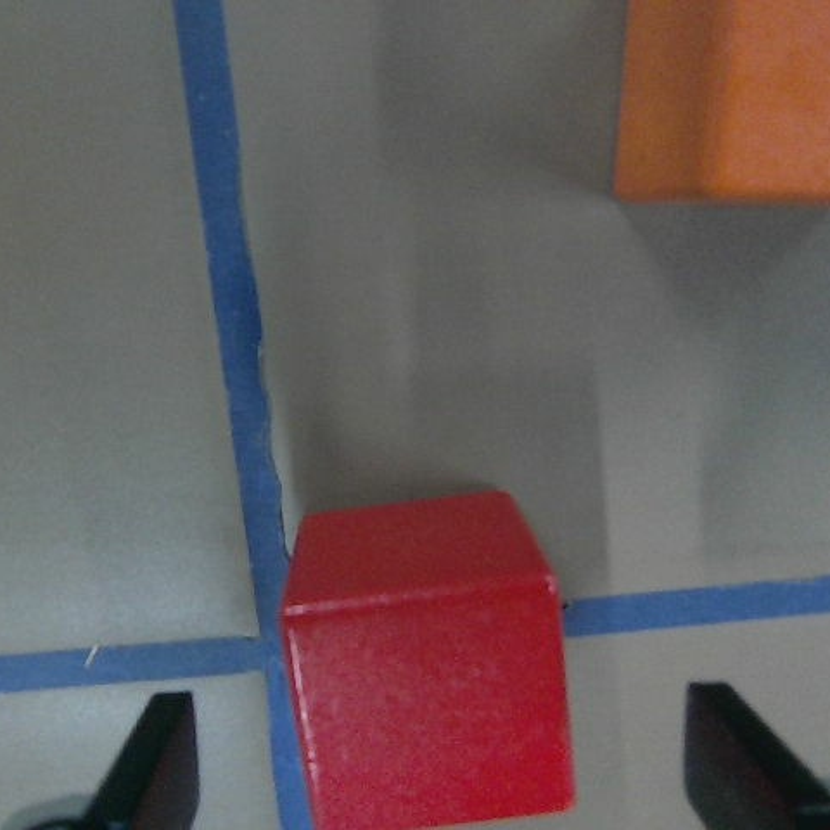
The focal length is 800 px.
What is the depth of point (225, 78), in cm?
16.4
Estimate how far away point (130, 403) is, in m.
0.179
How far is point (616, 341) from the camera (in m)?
0.177
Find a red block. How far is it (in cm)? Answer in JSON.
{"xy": [424, 635], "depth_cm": 13.8}
